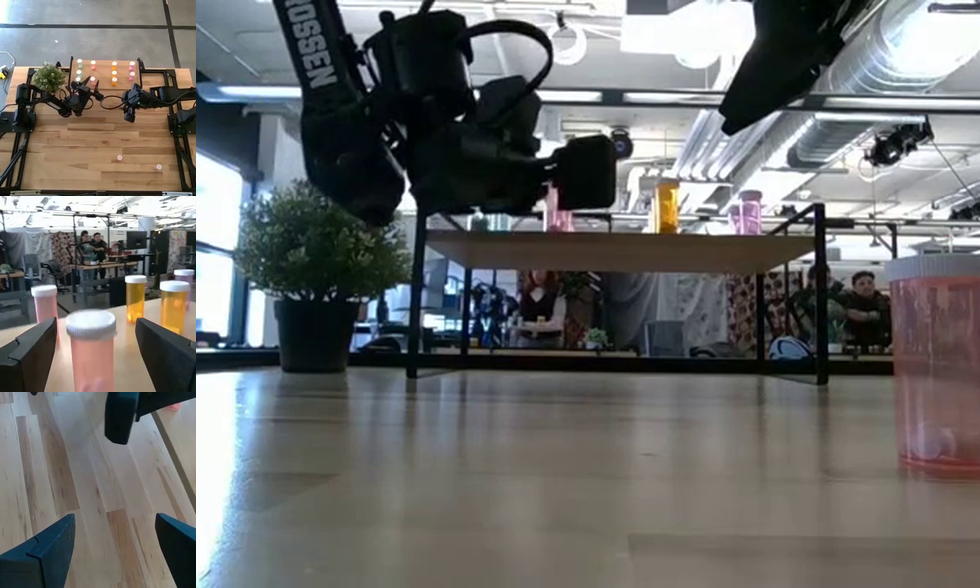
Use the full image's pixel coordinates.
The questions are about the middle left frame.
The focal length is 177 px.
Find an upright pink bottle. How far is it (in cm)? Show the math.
Position in the image: (91, 345)
Edge pixels: (71, 350), (113, 350)
Size in pixels = 113 - 71 = 42 px
Physical size ≈ 2.3 cm
Depth = focal length · physical size / size in pixels = 177 · 2.3 / 42 = 9.7 cm
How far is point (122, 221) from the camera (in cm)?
440.2
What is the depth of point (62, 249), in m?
3.842
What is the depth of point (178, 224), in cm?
439.3
